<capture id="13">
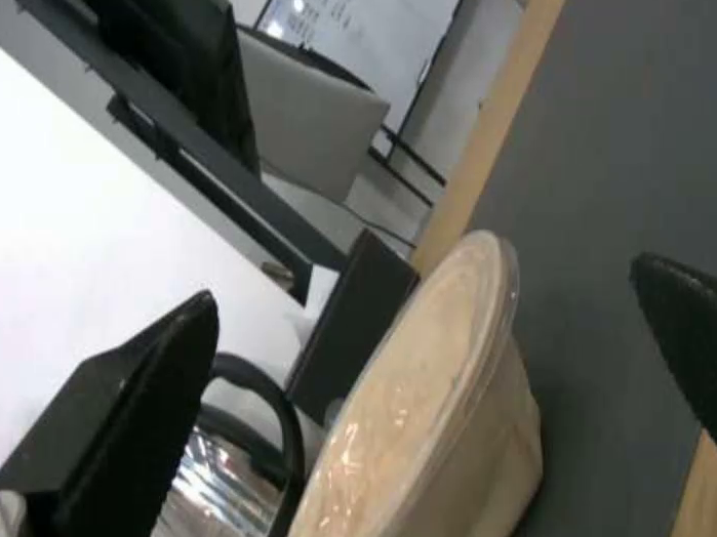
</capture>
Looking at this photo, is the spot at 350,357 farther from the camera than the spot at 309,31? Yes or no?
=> No.
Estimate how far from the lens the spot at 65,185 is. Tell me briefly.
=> 76.1 cm, roughly.
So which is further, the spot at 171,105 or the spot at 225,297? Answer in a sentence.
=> That's the spot at 171,105.
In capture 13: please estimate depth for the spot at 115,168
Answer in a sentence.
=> The camera is 77.3 cm from the spot at 115,168.
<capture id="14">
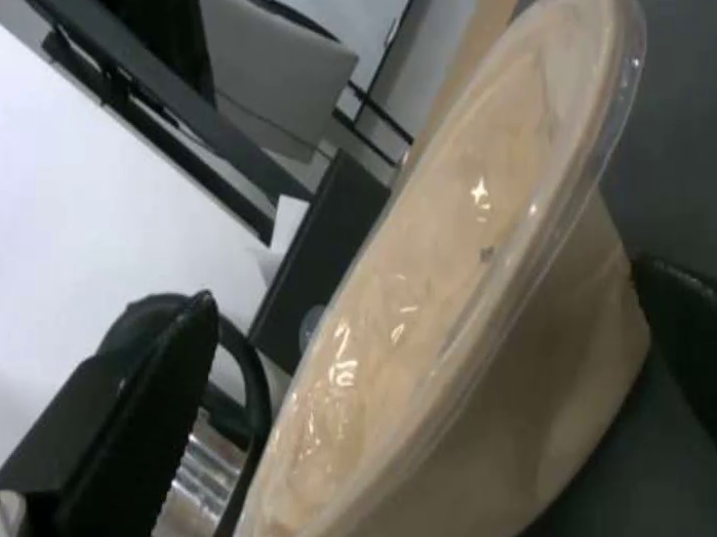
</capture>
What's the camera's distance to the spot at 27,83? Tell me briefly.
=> Around 65.4 cm.
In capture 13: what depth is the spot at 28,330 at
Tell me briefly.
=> 75.8 cm from the camera.
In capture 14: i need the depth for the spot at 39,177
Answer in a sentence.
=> That's 65.9 cm.
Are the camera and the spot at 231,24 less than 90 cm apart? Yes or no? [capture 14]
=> No.
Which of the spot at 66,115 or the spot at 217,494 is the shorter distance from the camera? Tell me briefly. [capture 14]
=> Closer: the spot at 217,494
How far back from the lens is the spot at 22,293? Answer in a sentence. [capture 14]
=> That's 65.9 cm.
